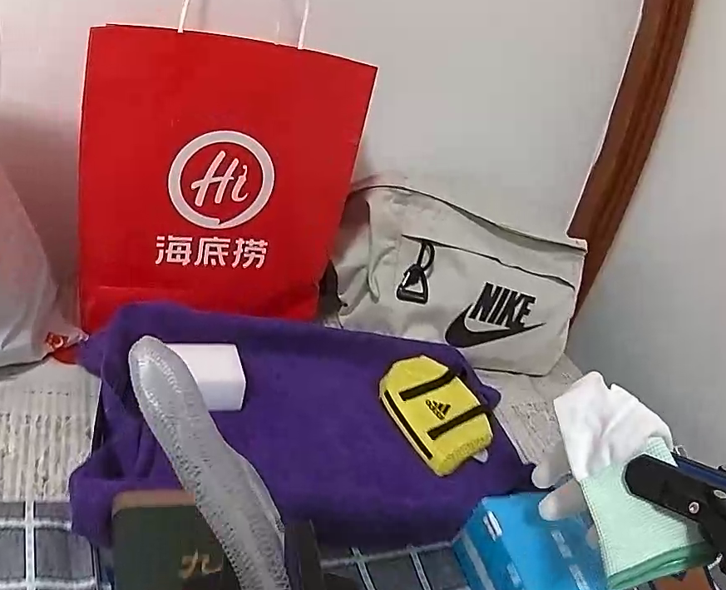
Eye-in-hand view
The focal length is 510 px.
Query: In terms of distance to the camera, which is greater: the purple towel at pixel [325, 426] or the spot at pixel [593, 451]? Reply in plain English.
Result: The purple towel at pixel [325, 426] lies farther out.
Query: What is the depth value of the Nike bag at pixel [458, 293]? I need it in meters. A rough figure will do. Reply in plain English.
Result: 0.52 m, roughly.
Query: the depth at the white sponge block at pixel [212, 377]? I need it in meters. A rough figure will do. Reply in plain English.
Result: 0.36 m, roughly.
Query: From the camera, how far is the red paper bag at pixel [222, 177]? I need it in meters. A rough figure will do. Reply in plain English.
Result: Looks like 0.39 m.
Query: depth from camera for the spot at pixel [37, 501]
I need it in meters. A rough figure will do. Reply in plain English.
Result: The depth is 0.24 m.
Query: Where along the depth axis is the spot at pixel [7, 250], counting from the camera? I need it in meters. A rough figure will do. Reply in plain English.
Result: Maybe 0.30 m.
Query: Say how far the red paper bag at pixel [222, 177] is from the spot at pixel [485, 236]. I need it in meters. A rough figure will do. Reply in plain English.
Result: roughly 0.29 m
